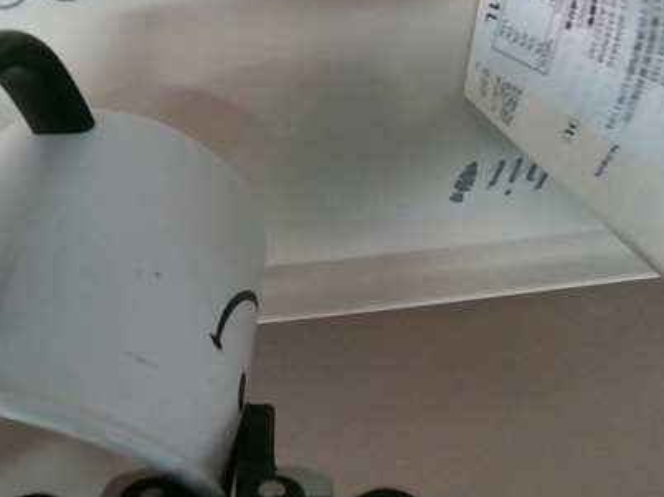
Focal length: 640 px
Query: From this vantage point, how far off is the cup at x=68, y=327 in inches? Leave out the unit.
Result: 4.4
Query: From this vantage point, how far off is pixel x=481, y=350 in inches? Leave out the unit.
Result: 11.4
Query: From this vantage point, how far off is pixel x=360, y=469 in inches? Leave out the unit.
Result: 12.8
